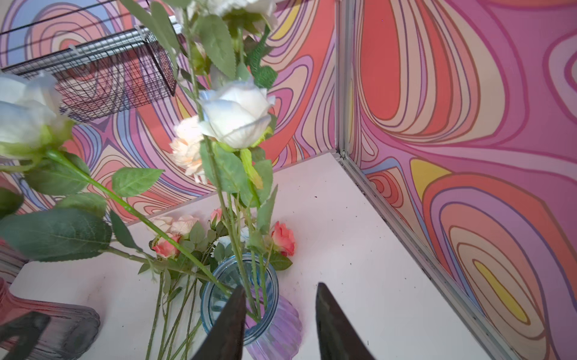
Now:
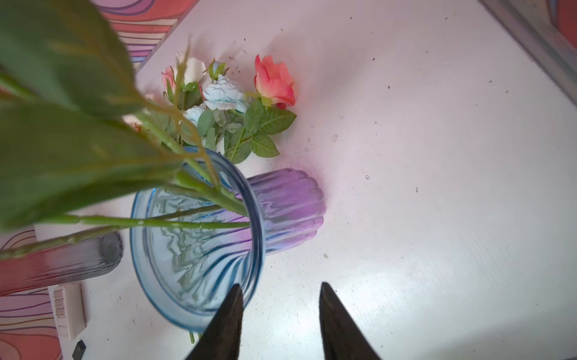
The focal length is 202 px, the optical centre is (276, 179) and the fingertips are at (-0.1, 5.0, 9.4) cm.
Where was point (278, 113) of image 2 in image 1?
[281, 257]
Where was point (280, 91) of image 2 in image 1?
[286, 244]
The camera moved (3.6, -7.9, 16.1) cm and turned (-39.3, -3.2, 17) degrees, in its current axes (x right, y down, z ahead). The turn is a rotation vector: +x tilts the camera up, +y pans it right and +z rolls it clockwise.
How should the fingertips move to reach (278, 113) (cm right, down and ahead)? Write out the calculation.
Same point in image 1: (281, 257)
Lens distortion: small, but non-square pixels can throw off triangulation
Depth ≈ 31.7 cm
Right of the camera ≈ 0.3 cm
Down from the camera ≈ -9.8 cm
From the fingertips = (right, down, depth) - fingertips = (0.3, -9.8, 31.7) - (-0.1, 5.0, 9.4) = (0.4, -14.8, 22.3) cm
Between the fingers? no
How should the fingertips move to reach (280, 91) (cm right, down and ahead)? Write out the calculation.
Same point in image 1: (286, 244)
Lens distortion: small, but non-square pixels can throw off triangulation
Depth ≈ 28.7 cm
Right of the camera ≈ 0.5 cm
Down from the camera ≈ -11.8 cm
From the fingertips = (right, down, depth) - fingertips = (0.5, -11.8, 28.7) - (-0.1, 5.0, 9.4) = (0.6, -16.8, 19.3) cm
Between the fingers? no
